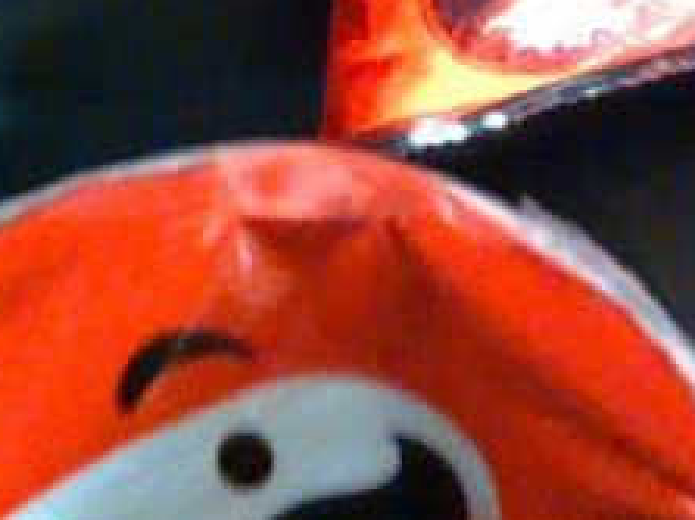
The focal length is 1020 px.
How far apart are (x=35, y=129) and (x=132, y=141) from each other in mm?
16

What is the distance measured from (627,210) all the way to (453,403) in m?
0.11

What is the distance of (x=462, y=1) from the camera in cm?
12.4

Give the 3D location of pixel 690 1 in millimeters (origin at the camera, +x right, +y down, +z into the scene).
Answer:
(40, -31, 125)

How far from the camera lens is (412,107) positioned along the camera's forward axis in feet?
0.45

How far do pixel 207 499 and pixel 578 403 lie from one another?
0.086 ft

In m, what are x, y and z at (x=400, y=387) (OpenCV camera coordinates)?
(0.003, 0.009, 0.073)

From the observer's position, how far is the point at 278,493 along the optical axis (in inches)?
2.83

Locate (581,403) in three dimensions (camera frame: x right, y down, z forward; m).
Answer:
(0.016, 0.010, 0.074)

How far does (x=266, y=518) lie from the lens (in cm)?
7.2

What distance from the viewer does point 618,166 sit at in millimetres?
182

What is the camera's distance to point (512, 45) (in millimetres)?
129

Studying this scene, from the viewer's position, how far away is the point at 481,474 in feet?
0.24

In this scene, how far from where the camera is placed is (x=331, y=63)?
0.14 m

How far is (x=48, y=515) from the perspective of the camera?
6.7 cm
